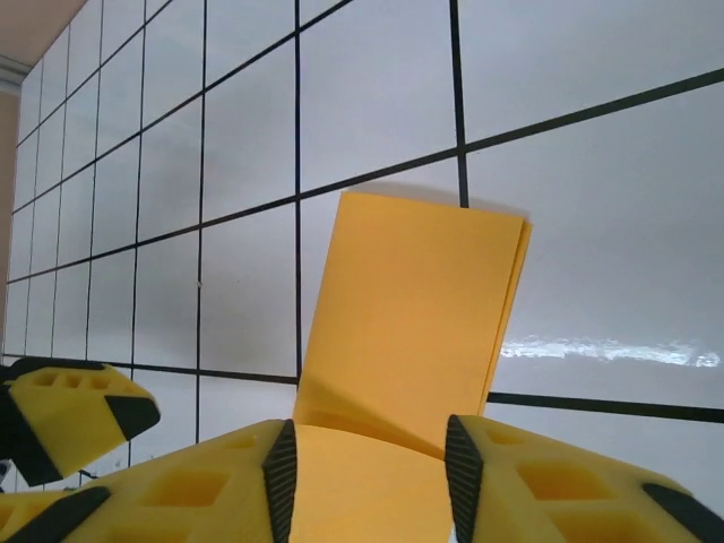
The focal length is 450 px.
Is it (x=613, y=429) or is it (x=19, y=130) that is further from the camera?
(x=19, y=130)

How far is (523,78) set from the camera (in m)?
0.171

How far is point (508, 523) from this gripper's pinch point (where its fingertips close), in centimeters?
4.0

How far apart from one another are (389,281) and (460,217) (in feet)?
0.143

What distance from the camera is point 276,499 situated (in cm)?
7.9

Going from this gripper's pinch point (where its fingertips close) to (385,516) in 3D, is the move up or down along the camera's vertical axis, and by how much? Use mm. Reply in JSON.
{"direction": "down", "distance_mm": 72}

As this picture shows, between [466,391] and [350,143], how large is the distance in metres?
0.132

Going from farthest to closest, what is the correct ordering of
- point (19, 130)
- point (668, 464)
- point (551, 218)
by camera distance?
point (19, 130) → point (551, 218) → point (668, 464)

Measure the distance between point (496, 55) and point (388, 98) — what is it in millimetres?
54

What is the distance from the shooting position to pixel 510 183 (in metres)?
0.171

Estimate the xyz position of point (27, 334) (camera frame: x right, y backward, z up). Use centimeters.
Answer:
(-41.6, -55.1, -7.2)

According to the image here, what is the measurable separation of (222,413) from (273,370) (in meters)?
0.058

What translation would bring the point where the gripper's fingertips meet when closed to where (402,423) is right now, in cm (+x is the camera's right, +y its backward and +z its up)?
(1.6, -10.1, -3.0)

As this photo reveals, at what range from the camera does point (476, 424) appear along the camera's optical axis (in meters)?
0.082

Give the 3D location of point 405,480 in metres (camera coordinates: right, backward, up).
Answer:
(0.019, -0.191, -0.087)

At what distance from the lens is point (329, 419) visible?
22.1 centimetres

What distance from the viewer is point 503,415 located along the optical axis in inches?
6.55

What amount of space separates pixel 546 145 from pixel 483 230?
3.8 cm

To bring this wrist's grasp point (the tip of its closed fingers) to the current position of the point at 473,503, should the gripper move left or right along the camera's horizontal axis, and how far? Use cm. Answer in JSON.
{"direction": "right", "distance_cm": 1.7}

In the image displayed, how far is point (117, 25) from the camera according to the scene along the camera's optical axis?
440mm

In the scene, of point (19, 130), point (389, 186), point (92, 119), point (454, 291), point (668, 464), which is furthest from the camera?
point (19, 130)

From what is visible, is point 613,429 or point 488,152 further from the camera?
point 488,152

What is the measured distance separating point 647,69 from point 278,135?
7.32 inches

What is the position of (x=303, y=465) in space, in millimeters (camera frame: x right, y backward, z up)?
(-30, -228, -97)

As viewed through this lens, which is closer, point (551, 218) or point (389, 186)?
point (551, 218)

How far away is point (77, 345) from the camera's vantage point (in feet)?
1.450

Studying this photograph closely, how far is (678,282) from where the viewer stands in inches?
5.33
